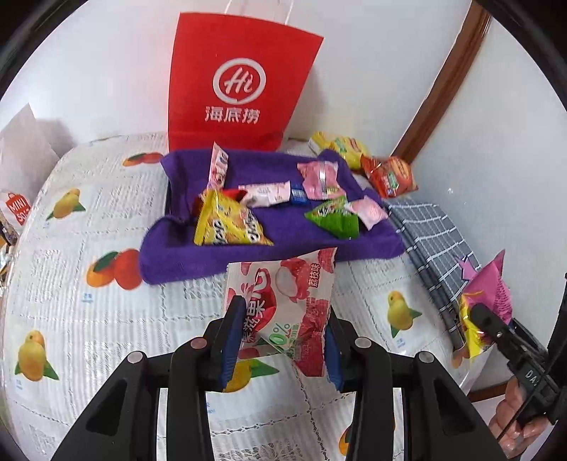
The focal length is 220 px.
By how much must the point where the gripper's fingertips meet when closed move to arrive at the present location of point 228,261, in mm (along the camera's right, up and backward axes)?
(-53, 19, -95)

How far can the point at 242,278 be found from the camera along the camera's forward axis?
0.415 ft

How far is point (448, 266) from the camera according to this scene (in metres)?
0.336

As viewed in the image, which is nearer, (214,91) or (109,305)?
(109,305)

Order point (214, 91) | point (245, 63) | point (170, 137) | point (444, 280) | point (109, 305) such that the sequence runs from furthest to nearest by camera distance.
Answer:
1. point (170, 137)
2. point (444, 280)
3. point (214, 91)
4. point (245, 63)
5. point (109, 305)

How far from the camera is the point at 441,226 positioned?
1.434ft

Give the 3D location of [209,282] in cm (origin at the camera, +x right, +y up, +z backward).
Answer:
(-7.7, -3.9, -22.9)

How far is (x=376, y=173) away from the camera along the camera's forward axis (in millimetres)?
443

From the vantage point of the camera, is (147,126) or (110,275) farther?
(147,126)

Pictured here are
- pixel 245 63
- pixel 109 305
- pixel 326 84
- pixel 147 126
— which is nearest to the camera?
pixel 109 305

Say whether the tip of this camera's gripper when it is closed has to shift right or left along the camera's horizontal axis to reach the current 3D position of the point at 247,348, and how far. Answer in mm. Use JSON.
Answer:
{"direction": "left", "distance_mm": 19}

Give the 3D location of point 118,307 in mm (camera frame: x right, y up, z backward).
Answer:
(-169, -64, -176)

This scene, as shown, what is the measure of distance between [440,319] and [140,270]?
441 millimetres

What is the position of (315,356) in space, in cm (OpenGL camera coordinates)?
(1.8, -5.4, -9.6)

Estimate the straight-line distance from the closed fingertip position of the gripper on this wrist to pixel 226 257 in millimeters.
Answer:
108

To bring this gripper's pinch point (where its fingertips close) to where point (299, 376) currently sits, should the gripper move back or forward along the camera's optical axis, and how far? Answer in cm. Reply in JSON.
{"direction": "forward", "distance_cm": 5.9}

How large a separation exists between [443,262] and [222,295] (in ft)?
1.302

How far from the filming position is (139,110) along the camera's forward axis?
1.079 ft

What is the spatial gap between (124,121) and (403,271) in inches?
25.19

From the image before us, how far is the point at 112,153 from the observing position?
311mm

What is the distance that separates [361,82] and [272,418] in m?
0.664

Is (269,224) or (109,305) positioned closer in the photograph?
(109,305)

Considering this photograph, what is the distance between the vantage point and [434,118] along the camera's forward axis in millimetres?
473

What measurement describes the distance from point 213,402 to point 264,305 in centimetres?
12.7

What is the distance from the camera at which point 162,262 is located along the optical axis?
7.73 inches

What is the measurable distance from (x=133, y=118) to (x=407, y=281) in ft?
2.082

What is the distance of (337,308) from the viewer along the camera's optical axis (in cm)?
25.3
